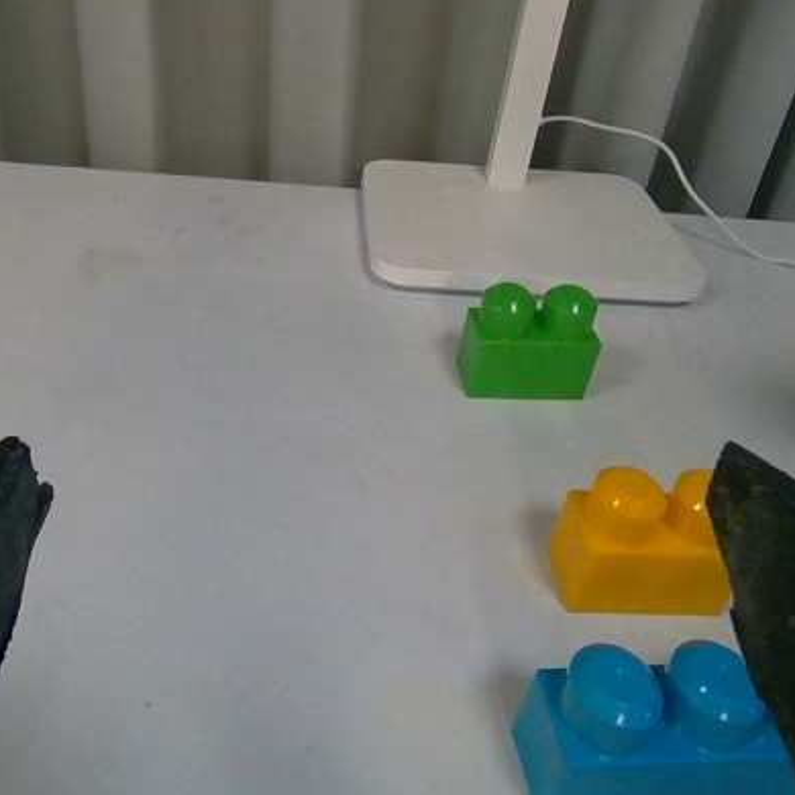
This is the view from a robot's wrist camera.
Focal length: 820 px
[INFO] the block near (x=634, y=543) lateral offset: Right 12 cm
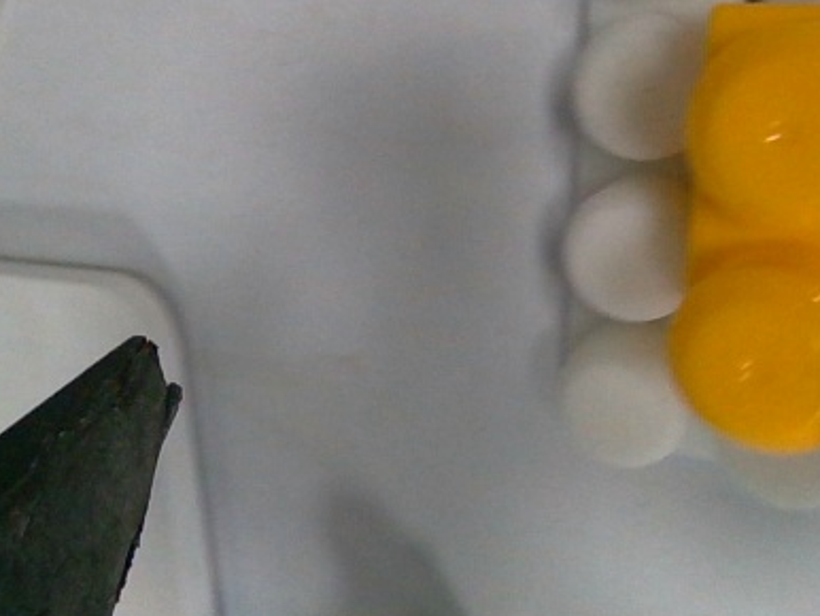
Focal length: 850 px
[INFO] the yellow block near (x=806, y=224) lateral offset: Right 4 cm
